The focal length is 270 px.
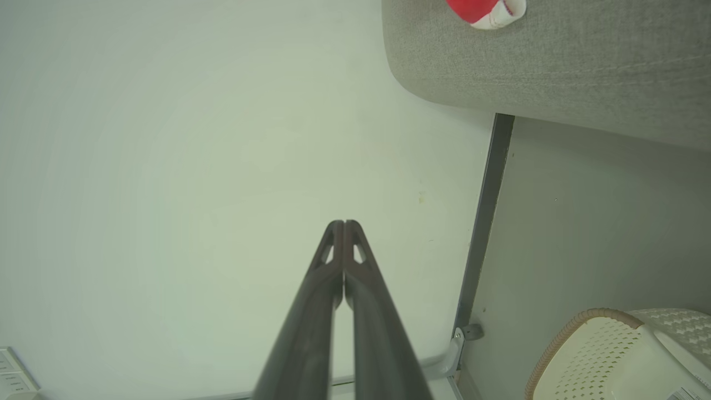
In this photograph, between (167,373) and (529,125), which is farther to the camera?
(167,373)

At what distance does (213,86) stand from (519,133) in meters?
0.655

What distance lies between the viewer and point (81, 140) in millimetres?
492

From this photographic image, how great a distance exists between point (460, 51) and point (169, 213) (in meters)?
0.635

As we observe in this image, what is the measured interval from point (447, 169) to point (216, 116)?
0.518 m

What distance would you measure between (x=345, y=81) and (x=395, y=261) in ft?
1.536

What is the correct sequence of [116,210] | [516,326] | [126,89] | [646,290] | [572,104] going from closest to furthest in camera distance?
[572,104]
[646,290]
[126,89]
[116,210]
[516,326]

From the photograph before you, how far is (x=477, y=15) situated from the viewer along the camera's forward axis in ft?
0.563

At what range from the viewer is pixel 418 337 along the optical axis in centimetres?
92.0

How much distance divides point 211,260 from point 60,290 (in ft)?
1.227

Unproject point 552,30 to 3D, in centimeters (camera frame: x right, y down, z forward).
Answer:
(11.1, -10.8, 14.6)

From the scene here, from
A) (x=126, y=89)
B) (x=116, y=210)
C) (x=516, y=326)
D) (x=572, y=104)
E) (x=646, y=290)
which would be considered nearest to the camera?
(x=572, y=104)

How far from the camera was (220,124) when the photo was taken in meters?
0.529

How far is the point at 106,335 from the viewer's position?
707 mm

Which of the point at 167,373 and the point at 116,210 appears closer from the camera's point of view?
the point at 116,210

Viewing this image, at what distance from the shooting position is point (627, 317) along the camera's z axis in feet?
0.956

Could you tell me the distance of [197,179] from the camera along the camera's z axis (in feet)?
1.875

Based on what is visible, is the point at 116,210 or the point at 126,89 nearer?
the point at 126,89

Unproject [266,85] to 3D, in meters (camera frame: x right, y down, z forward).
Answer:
(-0.170, -0.260, 0.511)

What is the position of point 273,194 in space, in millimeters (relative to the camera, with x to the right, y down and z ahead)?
(-188, -61, 614)

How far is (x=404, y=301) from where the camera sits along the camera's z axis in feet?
2.726

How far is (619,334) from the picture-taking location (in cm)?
38.8

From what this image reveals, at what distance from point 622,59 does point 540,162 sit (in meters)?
0.518
